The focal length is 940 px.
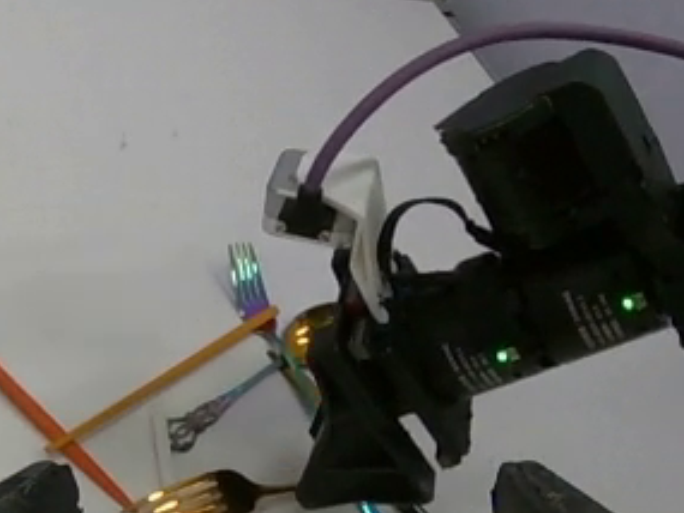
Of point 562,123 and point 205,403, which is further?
point 205,403

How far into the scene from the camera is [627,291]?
15.04 inches

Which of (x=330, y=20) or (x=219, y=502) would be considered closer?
(x=219, y=502)

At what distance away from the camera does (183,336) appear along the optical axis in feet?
1.772

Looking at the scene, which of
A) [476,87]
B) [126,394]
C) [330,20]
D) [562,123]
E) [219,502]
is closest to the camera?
[562,123]

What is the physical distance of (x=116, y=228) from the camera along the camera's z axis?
0.570 metres

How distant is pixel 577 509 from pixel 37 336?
1.386 ft

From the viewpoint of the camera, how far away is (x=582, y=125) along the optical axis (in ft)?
1.169

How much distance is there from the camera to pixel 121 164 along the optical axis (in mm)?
612

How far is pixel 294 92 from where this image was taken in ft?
2.513

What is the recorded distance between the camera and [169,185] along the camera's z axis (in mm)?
620

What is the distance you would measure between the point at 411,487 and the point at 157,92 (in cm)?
36.7

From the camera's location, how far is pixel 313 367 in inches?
16.15

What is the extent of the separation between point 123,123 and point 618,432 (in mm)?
416

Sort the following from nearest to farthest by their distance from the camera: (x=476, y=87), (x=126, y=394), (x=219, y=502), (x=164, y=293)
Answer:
(x=219, y=502) → (x=126, y=394) → (x=164, y=293) → (x=476, y=87)

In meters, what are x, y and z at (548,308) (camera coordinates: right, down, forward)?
(0.086, 0.022, 0.396)

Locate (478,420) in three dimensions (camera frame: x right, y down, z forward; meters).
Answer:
(0.091, 0.110, 0.621)

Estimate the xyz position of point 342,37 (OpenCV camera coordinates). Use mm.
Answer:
(-1, -192, 863)

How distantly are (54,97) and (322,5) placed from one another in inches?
13.26

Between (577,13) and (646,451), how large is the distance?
1.558 feet

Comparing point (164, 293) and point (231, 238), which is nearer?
point (164, 293)

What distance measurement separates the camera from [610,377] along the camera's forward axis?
729 millimetres

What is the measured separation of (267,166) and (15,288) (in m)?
0.233
